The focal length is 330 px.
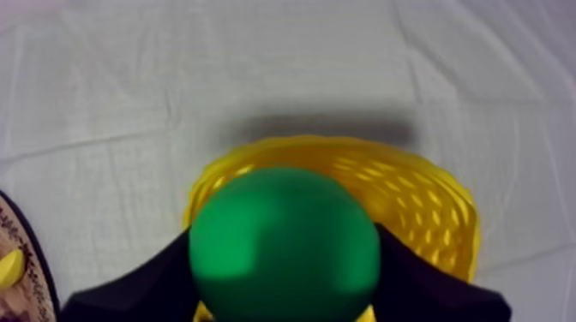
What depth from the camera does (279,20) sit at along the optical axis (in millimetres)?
302

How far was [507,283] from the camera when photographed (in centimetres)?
27.1

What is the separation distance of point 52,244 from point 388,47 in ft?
1.303

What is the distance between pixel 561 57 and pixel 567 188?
16.3 cm

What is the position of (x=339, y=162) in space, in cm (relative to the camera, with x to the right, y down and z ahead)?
(2.4, 0.0, 19.2)

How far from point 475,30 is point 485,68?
46 millimetres

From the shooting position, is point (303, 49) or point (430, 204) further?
point (303, 49)

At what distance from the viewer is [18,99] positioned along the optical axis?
292 mm

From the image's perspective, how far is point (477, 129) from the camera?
29.0cm

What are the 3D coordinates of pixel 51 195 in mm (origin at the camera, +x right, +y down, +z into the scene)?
(-258, 35, 279)

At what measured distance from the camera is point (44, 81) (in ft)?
0.966

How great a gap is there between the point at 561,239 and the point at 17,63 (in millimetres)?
679

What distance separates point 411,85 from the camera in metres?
0.294

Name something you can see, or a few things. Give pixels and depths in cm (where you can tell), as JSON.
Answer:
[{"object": "pear", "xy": [283, 245]}, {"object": "open yellow basket", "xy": [415, 188], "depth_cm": 21.0}]

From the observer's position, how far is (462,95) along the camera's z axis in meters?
0.294

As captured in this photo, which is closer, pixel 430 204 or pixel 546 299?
pixel 430 204

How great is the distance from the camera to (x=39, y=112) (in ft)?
0.951
